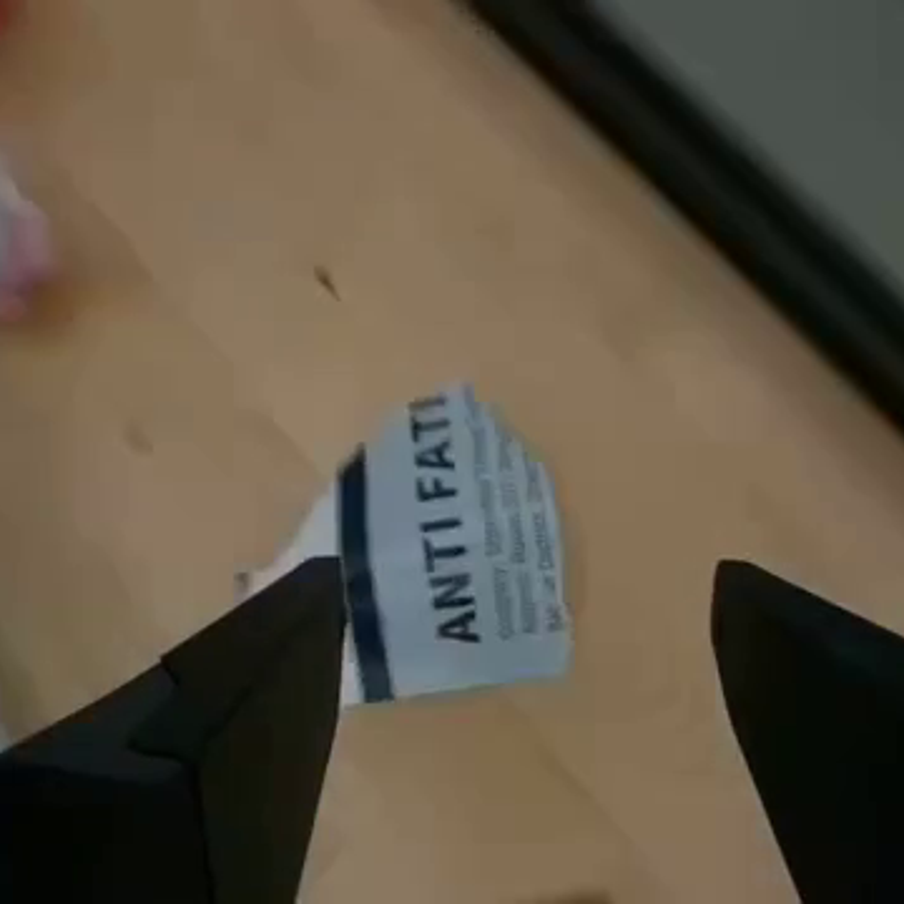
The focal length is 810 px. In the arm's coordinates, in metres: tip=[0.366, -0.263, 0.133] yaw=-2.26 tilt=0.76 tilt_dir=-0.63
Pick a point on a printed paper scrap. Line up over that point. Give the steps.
Printed paper scrap: at (460, 578)
Where the gripper would land: (506, 698)
Error right in the picture: about -0.012 m
Error up in the picture: about 0.032 m
Picture right, in the arm's axes = (cos(yaw), sin(yaw)) = (cos(-2.26), sin(-2.26)) = (-0.636, -0.772)
Picture up, in the arm's axes = (-sin(yaw), cos(yaw)) = (0.772, -0.636)
Move = error right * picture right + error up * picture up = -0.012 * (-0.636, -0.772) + 0.032 * (0.772, -0.636) = (0.032, -0.011) m
Goal = tip + move = (0.366, -0.263) + (0.032, -0.011) = (0.398, -0.274) m
Length of the move = sqrt(0.032^2 + (-0.011)^2) = 0.034 m
Lined up to begin with (within 0.02 m)? 0.034 >= 0.02, so no
